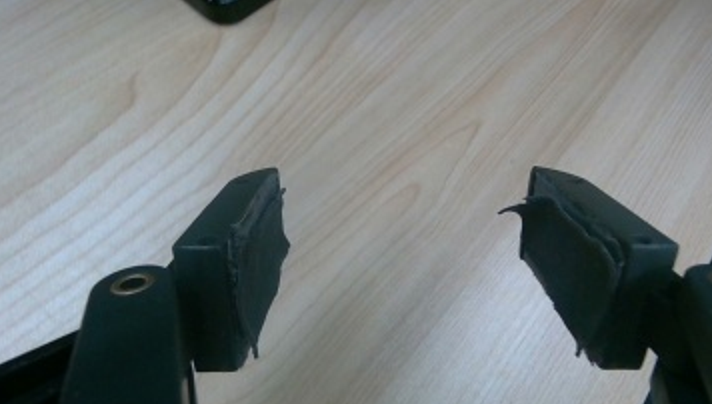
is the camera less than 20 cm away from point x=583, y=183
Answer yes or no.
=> yes
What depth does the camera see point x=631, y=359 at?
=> It's 7.7 cm away.
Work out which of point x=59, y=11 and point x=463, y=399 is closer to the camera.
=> Point x=463, y=399 is nearer the lens.
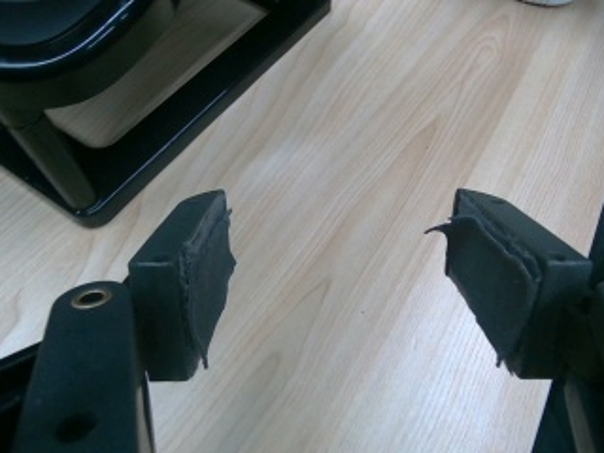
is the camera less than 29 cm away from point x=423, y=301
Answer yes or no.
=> yes
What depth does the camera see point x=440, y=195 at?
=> It's 25.8 cm away.
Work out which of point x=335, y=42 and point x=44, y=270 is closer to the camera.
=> Point x=44, y=270 is nearer the lens.
